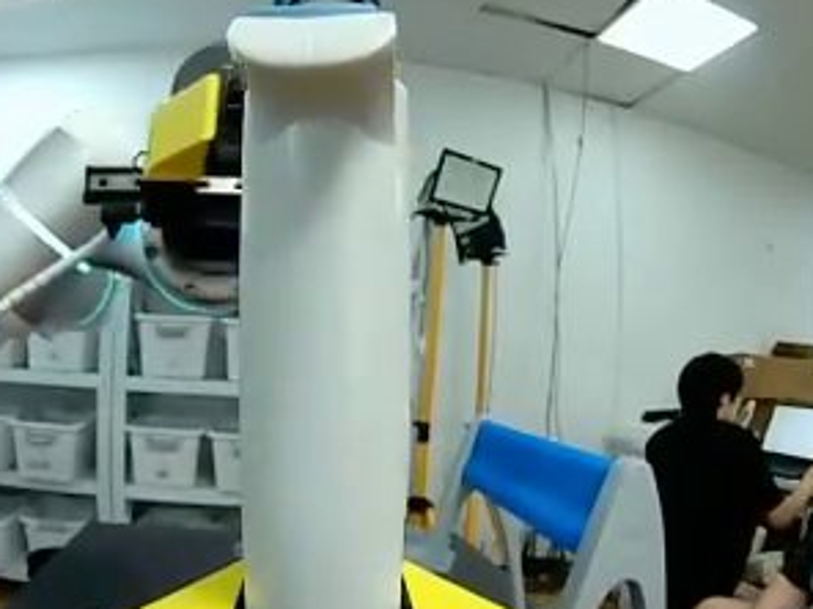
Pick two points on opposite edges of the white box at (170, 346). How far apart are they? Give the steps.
True size ≈ 26.2 cm
Opposite edges: (139, 345), (208, 348)
Size in the image = √((208 − 139)² + (348 − 345)²) = 69 px
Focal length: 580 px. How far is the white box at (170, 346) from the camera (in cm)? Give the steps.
Distance = focal length × true size / size in the image = 580 × 26.2 / 69 = 220.2 cm
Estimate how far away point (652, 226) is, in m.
2.894
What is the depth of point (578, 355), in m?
2.837
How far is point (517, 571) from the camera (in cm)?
60.9
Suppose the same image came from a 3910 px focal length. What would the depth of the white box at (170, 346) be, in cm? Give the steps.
Distance = focal length × true size / size in the image = 3910 × 26.2 / 69 = 1484.7 cm
